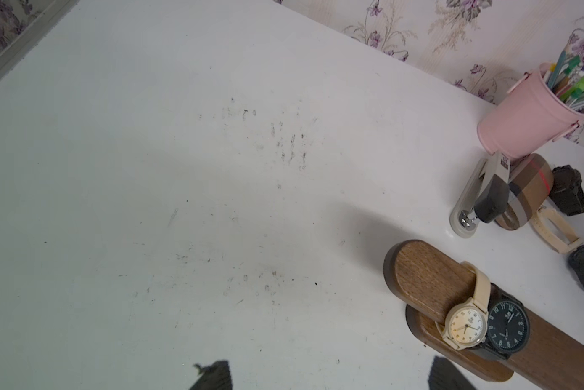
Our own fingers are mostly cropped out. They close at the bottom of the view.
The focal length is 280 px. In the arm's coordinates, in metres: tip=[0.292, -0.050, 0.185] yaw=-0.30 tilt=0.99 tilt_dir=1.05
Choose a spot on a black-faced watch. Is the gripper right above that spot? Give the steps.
Black-faced watch: at (507, 326)
Going straight down, the gripper lands at: (268, 374)
Gap right in the picture ≈ 0.181 m
Gap up in the picture ≈ 0.032 m
Picture right, in the arm's axes = (cos(yaw), sin(yaw)) = (cos(-0.30), sin(-0.30)) = (0.955, -0.296)
Picture up, in the arm's axes = (-sin(yaw), cos(yaw)) = (0.296, 0.955)
Move = gap right · picture right + gap up · picture up = 0.181 · (0.955, -0.296) + 0.032 · (0.296, 0.955) = (0.182, -0.023) m
Target = tip + move = (0.292, -0.050) + (0.182, -0.023) = (0.474, -0.073) m
Length of the move = √(0.182² + (-0.023)²) = 0.183 m
Lined up (within 0.02 m)? 0.183 ≥ 0.02, so no
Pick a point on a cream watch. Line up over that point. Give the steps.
Cream watch: at (463, 321)
Going straight down, the gripper lands at: (268, 374)
Gap right in the picture ≈ 0.139 m
Gap up in the picture ≈ 0.034 m
Picture right, in the arm's axes = (cos(yaw), sin(yaw)) = (cos(-0.30), sin(-0.30)) = (0.955, -0.296)
Picture up, in the arm's axes = (-sin(yaw), cos(yaw)) = (0.296, 0.955)
Move = gap right · picture right + gap up · picture up = 0.139 · (0.955, -0.296) + 0.034 · (0.296, 0.955) = (0.143, -0.009) m
Target = tip + move = (0.292, -0.050) + (0.143, -0.009) = (0.435, -0.059) m
Length of the move = √(0.143² + (-0.009)²) = 0.143 m
Lined up already (within 0.02 m)? 0.143 ≥ 0.02, so no
